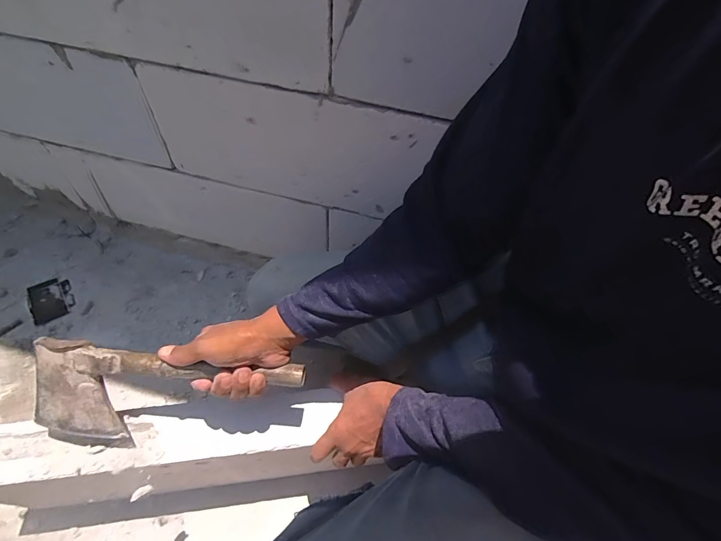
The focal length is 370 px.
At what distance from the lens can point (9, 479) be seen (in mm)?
446

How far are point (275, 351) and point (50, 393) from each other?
0.923 ft

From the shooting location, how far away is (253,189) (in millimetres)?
676

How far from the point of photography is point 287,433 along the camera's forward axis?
1.603 ft

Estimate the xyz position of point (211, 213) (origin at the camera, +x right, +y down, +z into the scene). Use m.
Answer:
(-0.305, -0.117, 0.762)

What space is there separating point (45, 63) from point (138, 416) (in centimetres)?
56.4

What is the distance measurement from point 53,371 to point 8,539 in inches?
13.85

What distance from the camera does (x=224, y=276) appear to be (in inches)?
34.32

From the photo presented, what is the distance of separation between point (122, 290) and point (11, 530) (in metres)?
0.438

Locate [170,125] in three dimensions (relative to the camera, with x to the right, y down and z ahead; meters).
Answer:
(-0.315, -0.240, 0.618)

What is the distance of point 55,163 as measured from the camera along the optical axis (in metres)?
0.766

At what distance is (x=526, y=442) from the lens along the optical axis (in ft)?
0.909

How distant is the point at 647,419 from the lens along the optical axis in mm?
246

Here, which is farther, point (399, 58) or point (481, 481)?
point (399, 58)

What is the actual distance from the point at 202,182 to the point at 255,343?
16.78 inches

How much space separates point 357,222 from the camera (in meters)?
0.678

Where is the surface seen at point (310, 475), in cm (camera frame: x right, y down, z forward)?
(-8.4, 34.3, 62.4)

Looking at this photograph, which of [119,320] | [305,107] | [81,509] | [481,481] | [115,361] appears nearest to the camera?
[481,481]

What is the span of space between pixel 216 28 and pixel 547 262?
0.470 metres

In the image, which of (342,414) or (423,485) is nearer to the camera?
(423,485)

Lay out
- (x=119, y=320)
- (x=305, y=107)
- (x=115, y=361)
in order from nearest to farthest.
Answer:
(x=115, y=361)
(x=305, y=107)
(x=119, y=320)

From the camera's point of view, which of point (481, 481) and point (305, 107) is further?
point (305, 107)

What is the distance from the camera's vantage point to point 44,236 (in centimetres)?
87.9
